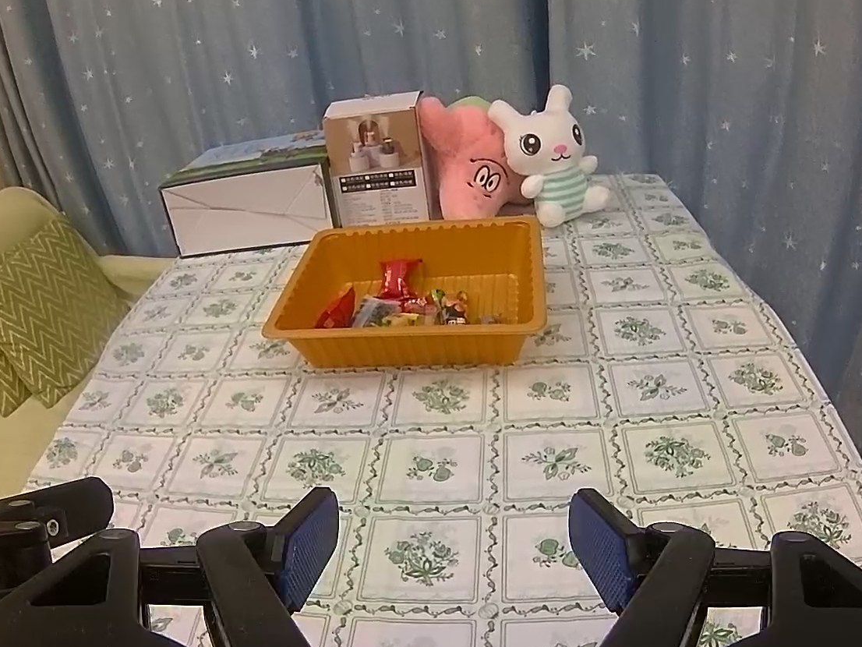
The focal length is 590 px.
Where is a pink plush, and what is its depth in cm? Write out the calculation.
Position in the image: (465, 143)
Opposite edges: (433, 163), (503, 145)
Apparent span = sqrt((503 - 433)^2 + (163 - 145)^2) = 72 px
True span ≈ 10.2 cm
Distance from the camera = focal length * true span / apparent span = 590 * 10.2 / 72 = 83.6 cm
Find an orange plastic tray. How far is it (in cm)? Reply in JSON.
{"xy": [492, 259], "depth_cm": 67.3}
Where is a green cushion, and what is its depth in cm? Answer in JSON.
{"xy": [46, 309], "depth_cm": 114.2}
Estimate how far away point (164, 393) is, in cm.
58.1
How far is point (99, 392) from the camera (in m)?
0.593
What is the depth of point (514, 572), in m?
0.381
